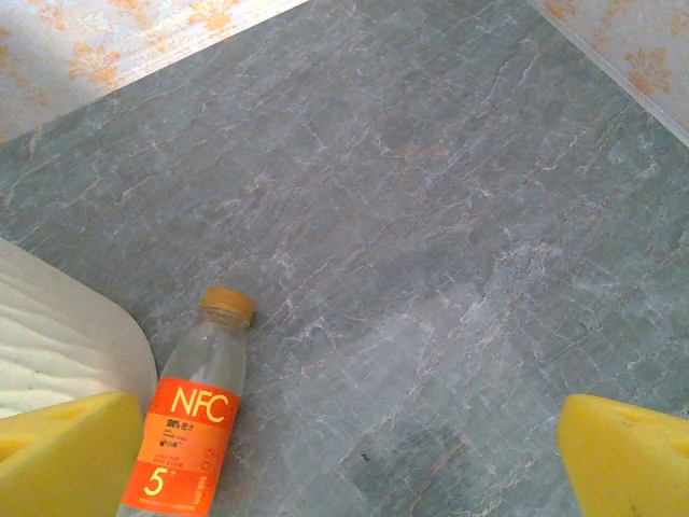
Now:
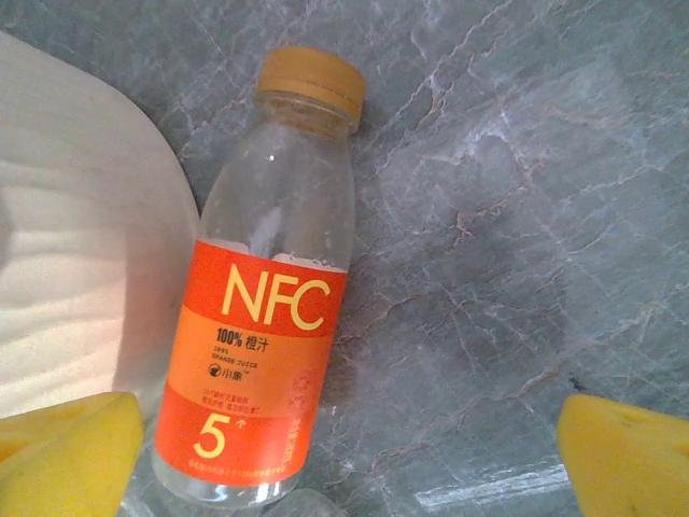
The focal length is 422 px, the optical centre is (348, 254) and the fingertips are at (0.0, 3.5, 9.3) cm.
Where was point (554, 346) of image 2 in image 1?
[352, 435]
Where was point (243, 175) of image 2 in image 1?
[190, 345]
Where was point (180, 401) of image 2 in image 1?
[140, 463]
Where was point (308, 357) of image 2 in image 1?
[214, 438]
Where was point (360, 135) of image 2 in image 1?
[253, 328]
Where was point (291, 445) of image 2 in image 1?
[199, 493]
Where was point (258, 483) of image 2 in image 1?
[178, 513]
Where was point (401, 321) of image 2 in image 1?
[271, 430]
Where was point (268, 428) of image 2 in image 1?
[187, 477]
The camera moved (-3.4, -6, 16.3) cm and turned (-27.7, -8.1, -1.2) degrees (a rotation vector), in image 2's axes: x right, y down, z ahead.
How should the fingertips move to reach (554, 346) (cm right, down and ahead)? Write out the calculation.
Match in image 1: (352, 435)
Lens distortion: small
Without the rotation = (352, 435) rotated by (27.7, 8.1, 1.2) degrees = (409, 222)
Shift in x = 409 − 554 = -145 px
Pixels from centre = 409 − 348 = 61 px
Depth = (focal length × move right − pixels from centre × move ahead) / shift = (422 × (-3.4) − 61 × 16.3) / (-145) = (-1434.8 − 994.3) / (-145) = -2429.1 / (-145) = 16.8 cm
Right of the camera = (x − centre x) × depth / focal length = (554 − 348) × 16.8 / 422 = 8.2 cm
Down from the camera = (y − centre y) × depth / focal length = (346 − 254) × 16.8 / 422 = 3.7 cm
From the fingertips = (right, down, depth) − fingertips = (8.2, 3.7, 16.8) − (0.0, 3.5, 9.3) = (8.2, 0.2, 7.5) cm
Between the fingers? no
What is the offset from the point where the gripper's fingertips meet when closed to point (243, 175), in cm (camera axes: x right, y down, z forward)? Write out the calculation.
Match in image 1: (190, 345)
Lens distortion: small
Without the rotation = (190, 345) rotated by (27.7, 8.1, 1.2) degrees = (254, 134)
Shift in y = 134 − 175 = -41 px
Pixels from centre = 134 − 254 = -120 px
Depth = (focal length × move down − pixels from centre × move ahead) / shift = (422 × (-6) − (-120) × 16.3) / (-41) = (-2532 − (-1956)) / (-41) = -576 / (-41) = 14.0 cm
Right of the camera = (x − centre x) × depth / focal length = (243 − 348) × 14.0 / 422 = -3.5 cm
Down from the camera = (y − centre y) × depth / focal length = (175 − 254) × 14.0 / 422 = -2.6 cm
From the fingertips = (right, down, depth) − fingertips = (-3.5, -2.6, 14.0) − (0.0, 3.5, 9.3) = (-3.5, -6.1, 4.7) cm
Between the fingers? no
